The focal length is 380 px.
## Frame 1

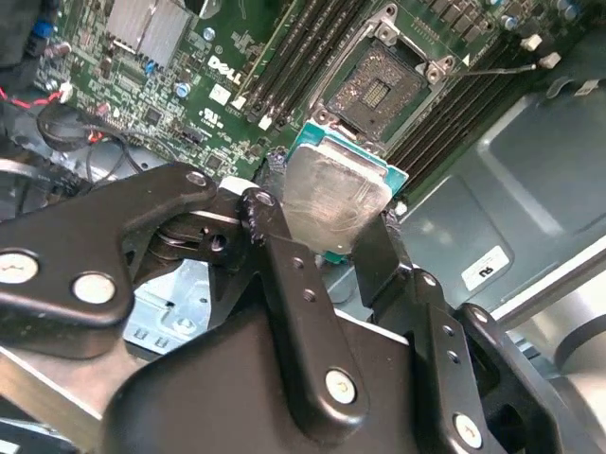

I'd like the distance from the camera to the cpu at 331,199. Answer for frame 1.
14.5 cm.
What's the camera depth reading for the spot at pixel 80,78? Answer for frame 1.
27.7 cm.
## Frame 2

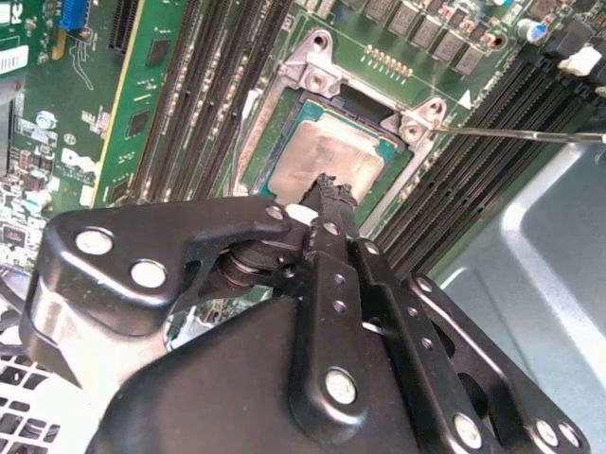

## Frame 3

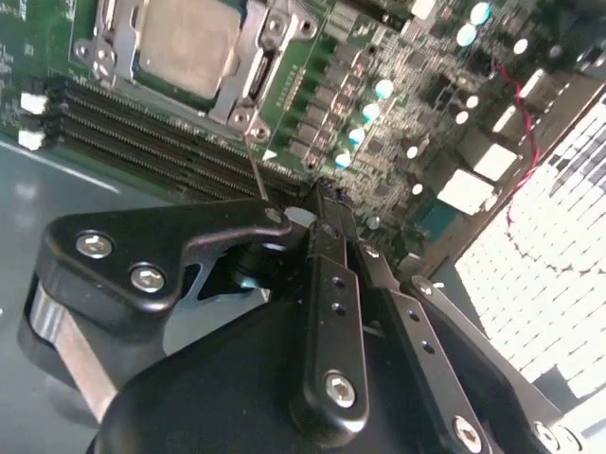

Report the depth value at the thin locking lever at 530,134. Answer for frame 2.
11.6 cm.
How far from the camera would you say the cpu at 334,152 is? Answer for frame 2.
16.4 cm.
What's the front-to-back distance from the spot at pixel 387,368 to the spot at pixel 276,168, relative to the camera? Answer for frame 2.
8.8 cm.
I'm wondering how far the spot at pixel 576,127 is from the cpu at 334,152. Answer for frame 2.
10.7 cm.
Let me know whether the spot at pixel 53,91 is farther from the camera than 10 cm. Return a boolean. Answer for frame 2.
True
